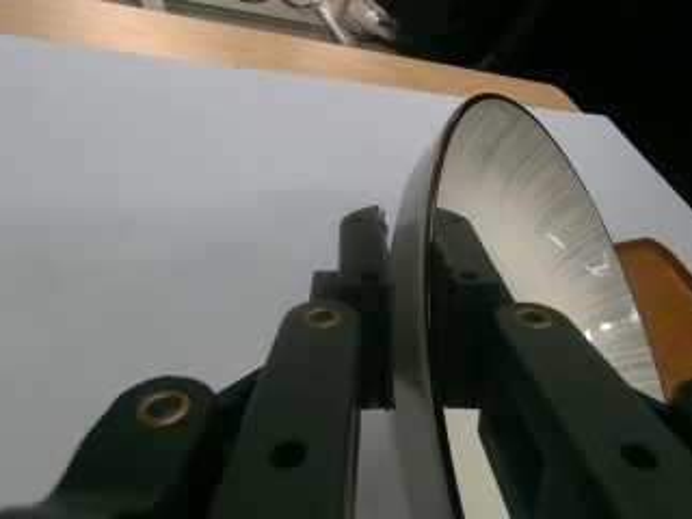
distance camera to the plate at 528,228 = 198mm
measured distance the spot at 120,137 to the plate at 528,228 = 234mm
camera depth of the spot at 1,260 = 213mm
depth at the spot at 297,102 = 377mm
the spot at 654,301 distance to camera = 423mm
the spot at 50,52 depth from viewpoint = 300mm
the spot at 314,176 or the spot at 120,137 in front = the spot at 120,137
the spot at 1,347 distance from viewpoint = 194mm
